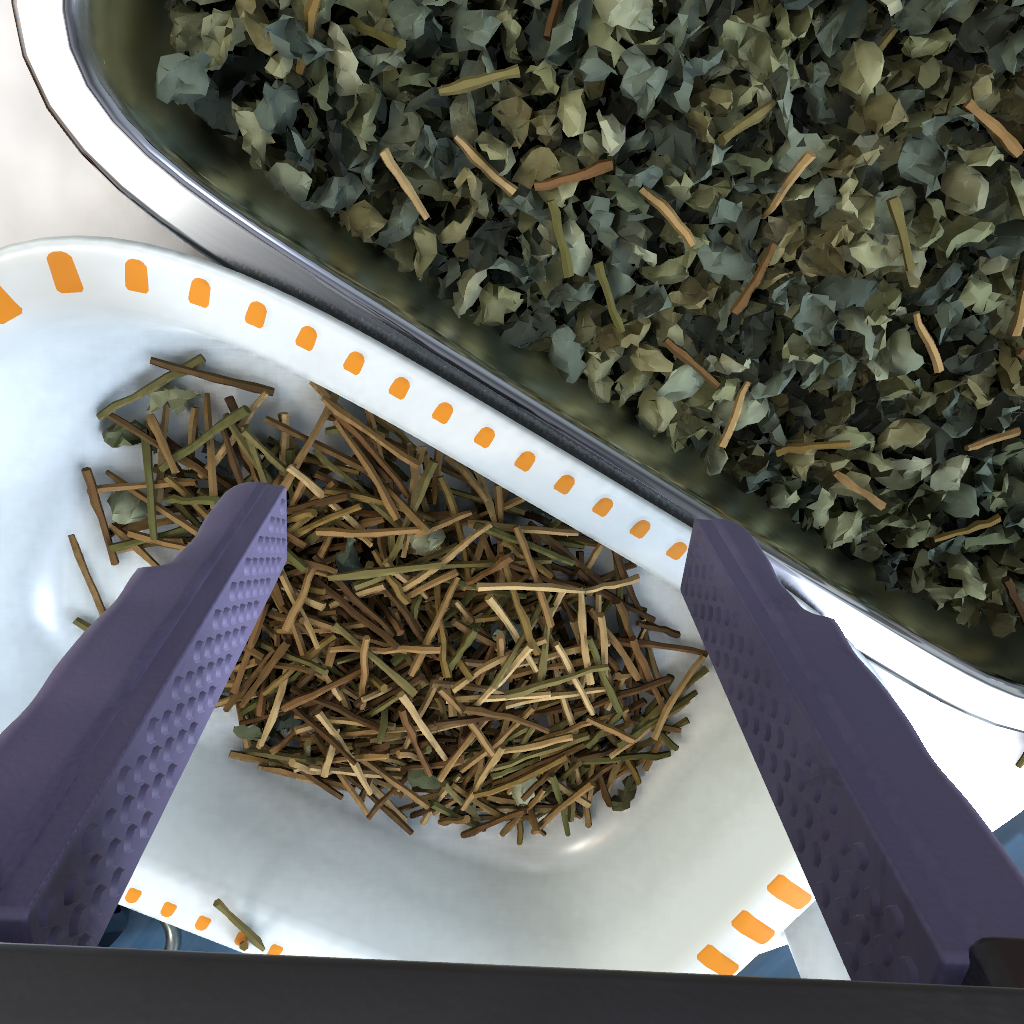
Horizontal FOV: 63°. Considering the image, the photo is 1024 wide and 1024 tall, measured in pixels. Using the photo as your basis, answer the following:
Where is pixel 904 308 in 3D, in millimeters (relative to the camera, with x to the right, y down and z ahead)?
(96, -50, 202)

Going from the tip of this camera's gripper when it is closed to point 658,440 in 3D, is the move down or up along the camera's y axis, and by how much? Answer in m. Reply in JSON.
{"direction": "up", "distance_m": 0.025}

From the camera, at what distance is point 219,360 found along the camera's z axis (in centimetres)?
22.8

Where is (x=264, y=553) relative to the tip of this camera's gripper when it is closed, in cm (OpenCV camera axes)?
(-4.0, 0.2, -2.0)

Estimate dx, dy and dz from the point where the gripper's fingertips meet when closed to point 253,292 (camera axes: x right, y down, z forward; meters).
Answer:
(-0.049, -0.051, 0.003)

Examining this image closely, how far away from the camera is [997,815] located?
307 millimetres

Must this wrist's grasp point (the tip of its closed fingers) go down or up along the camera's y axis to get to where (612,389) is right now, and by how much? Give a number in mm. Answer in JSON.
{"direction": "up", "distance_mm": 39}

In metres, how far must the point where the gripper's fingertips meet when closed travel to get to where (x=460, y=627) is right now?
0.076

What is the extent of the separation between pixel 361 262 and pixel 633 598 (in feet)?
0.419

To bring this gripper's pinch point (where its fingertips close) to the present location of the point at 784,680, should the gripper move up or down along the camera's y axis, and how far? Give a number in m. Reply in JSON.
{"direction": "down", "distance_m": 0.018}

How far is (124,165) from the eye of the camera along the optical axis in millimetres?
169

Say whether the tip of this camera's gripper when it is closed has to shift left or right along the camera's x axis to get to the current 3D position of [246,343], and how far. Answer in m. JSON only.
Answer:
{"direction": "left", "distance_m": 0.053}

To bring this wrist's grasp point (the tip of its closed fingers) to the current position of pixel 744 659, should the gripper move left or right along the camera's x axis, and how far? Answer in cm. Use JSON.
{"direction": "right", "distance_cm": 4.2}

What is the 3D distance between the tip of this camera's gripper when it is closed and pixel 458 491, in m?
0.075

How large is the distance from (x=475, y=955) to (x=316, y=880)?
0.192 feet

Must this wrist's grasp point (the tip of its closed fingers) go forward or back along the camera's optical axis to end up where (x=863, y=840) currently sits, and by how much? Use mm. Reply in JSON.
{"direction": "back", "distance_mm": 77}

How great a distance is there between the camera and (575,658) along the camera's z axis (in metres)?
0.261

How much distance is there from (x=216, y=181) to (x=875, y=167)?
5.90 inches

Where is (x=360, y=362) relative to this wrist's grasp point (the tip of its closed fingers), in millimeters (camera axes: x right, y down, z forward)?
(-28, -38, 10)

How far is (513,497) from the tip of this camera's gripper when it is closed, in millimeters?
80
